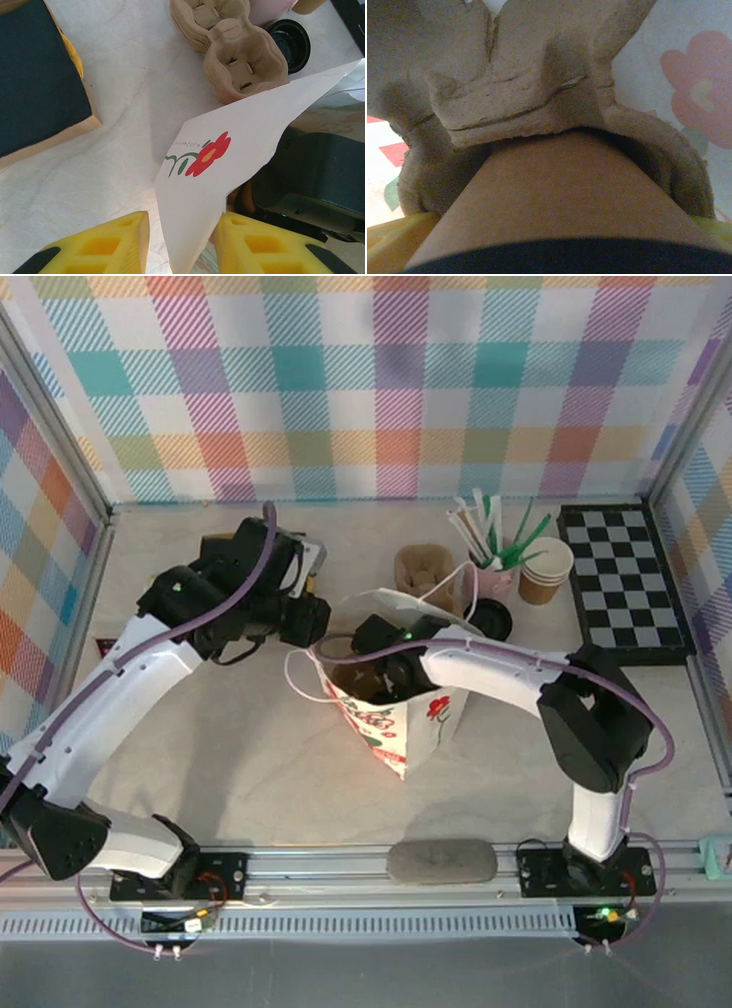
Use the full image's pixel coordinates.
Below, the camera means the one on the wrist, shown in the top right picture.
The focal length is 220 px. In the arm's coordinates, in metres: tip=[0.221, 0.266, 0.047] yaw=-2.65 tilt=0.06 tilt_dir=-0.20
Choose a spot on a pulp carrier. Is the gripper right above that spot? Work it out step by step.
Pulp carrier: pixel (521, 108)
Going straight down, the gripper lands at: (553, 173)
Error right in the image ≈ -0.010 m
Error up in the image ≈ 0.047 m
Image right, in the arm's axes = (cos(yaw), sin(yaw)) = (cos(-2.65), sin(-2.65)) = (-0.882, -0.472)
Image up, in the arm's axes = (-sin(yaw), cos(yaw)) = (0.472, -0.882)
Move = error right × image right + error up × image up = -0.010 × (-0.882, -0.472) + 0.047 × (0.472, -0.882) = (0.031, -0.037) m
Target = tip + move = (0.221, 0.266) + (0.031, -0.037) = (0.252, 0.229) m
Distance to move = √(0.031² + (-0.037)²) = 0.048 m
Lined up (within 0.02 m)? 0.048 ≥ 0.02, so no
